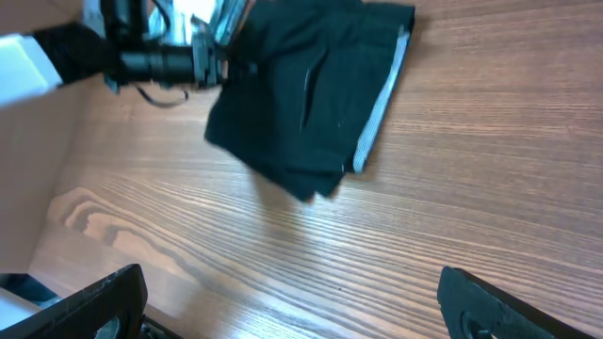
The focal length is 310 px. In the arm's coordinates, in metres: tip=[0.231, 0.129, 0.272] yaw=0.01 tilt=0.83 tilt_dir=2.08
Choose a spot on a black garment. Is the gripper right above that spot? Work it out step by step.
Black garment: at (301, 85)
Where the gripper would land: (417, 263)
Offset right in the picture ≈ -0.137 m
Offset up in the picture ≈ 0.250 m
Picture right, in the arm's axes = (cos(yaw), sin(yaw)) = (cos(0.01), sin(0.01)) = (1.000, 0.010)
Picture up, in the arm's axes = (-sin(yaw), cos(yaw)) = (-0.010, 1.000)
Move = offset right · picture right + offset up · picture up = -0.137 · (1.000, 0.010) + 0.250 · (-0.010, 1.000) = (-0.140, 0.249) m
Goal = tip + move = (0.231, 0.129) + (-0.140, 0.249) = (0.091, 0.378) m
Length of the move = √((-0.140)² + 0.249²) = 0.286 m
Lined up (within 0.02 m)? 0.286 ≥ 0.02, so no
